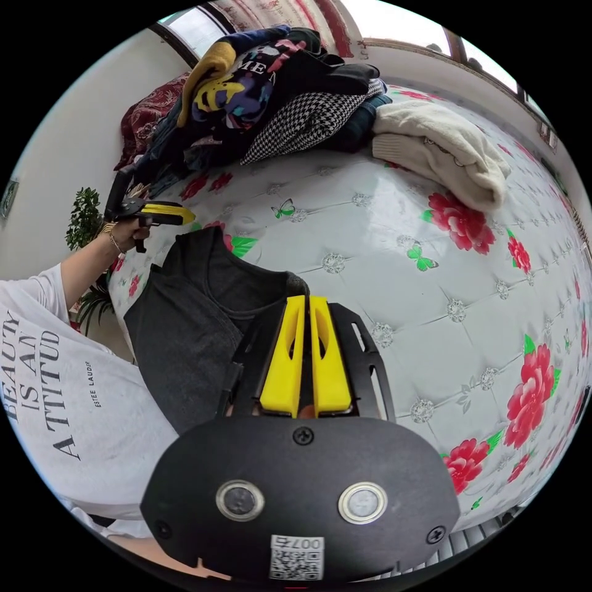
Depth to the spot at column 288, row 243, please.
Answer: 30.4 centimeters.
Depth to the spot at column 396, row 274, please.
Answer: 23.8 centimeters.
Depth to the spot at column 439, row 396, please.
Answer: 17.7 centimeters.
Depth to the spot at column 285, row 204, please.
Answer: 33.4 centimeters.
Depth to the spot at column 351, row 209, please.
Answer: 28.7 centimeters.
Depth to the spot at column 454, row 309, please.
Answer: 19.9 centimeters.
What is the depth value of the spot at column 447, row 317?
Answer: 20.0 centimeters.
